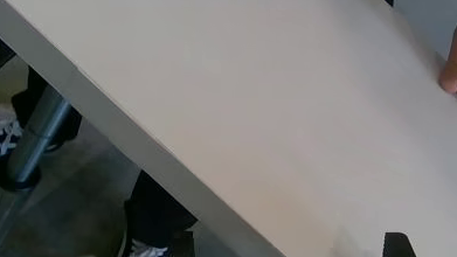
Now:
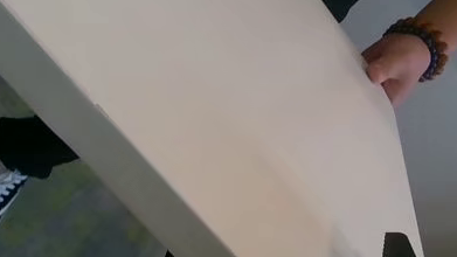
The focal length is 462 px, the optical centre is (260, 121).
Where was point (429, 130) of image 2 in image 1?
out of view
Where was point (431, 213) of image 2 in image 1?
out of view
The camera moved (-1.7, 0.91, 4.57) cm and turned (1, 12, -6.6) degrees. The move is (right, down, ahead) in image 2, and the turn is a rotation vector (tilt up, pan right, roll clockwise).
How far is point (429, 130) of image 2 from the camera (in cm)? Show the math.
Same point in image 1: out of view, so can't triangulate
Depth by eye ≈ 130.1 cm
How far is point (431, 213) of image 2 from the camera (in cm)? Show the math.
Same point in image 1: out of view, so can't triangulate
Depth by eye ≈ 142.4 cm
